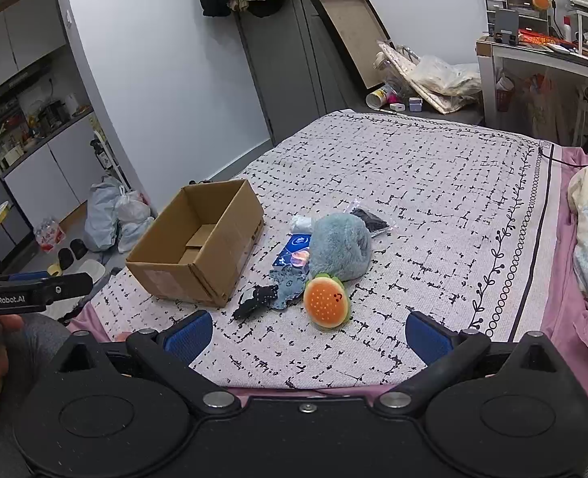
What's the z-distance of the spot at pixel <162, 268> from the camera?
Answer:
38.4 centimeters.
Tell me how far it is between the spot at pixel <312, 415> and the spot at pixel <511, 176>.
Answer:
They're about 57.2 centimeters apart.
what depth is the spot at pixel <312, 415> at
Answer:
Estimated at 5.3 centimeters.
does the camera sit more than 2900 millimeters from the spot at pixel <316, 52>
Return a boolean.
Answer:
False
